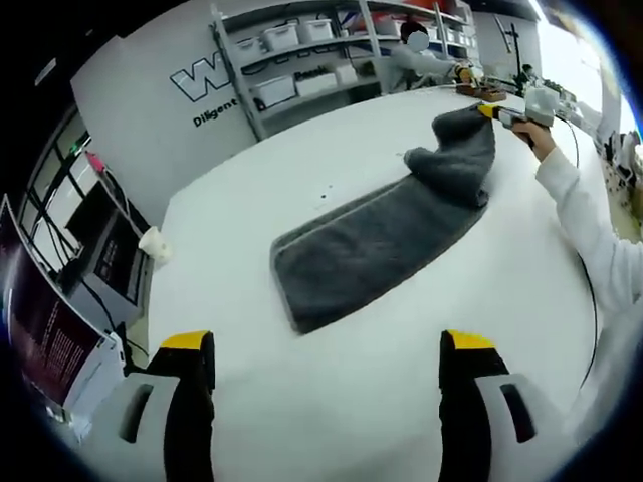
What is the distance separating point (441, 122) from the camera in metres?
0.37

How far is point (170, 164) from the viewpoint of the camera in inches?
72.37

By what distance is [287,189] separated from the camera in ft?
1.60

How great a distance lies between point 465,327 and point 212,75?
8.885 feet

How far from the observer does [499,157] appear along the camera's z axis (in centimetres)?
38.5

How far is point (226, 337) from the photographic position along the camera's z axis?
0.27 meters

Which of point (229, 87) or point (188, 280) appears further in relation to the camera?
point (229, 87)

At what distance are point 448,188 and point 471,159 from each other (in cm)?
7.9

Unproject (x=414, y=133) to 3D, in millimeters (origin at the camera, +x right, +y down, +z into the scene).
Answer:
(272, -328, 549)

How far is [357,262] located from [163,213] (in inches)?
107.11

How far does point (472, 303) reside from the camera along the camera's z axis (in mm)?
213

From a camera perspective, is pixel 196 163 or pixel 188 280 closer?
pixel 188 280

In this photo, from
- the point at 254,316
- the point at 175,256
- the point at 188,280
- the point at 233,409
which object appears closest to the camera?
the point at 233,409

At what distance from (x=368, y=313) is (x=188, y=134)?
8.379 ft

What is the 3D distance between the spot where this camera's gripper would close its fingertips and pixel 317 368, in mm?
136

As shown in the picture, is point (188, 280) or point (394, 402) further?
point (188, 280)

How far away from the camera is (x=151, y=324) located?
1.039 feet

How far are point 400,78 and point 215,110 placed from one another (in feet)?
6.27

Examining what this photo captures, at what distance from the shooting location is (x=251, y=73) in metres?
1.74

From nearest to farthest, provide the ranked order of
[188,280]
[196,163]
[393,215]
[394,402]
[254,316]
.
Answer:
[394,402] < [254,316] < [393,215] < [188,280] < [196,163]

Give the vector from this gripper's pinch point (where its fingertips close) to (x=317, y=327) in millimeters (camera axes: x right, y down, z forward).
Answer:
(-6, 59, 128)

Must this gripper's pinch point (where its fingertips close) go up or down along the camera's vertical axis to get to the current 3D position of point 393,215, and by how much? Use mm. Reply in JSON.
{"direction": "up", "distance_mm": 91}

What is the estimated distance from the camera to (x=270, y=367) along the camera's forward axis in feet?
0.75

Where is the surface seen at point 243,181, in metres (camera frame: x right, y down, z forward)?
(-0.249, -0.182, 0.600)

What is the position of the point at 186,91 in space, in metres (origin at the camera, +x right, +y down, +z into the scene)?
(-1.493, -1.602, 1.496)

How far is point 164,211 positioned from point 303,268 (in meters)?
2.65

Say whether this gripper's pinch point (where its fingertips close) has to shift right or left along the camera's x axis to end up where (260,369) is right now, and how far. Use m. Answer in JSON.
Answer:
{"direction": "left", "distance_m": 0.080}
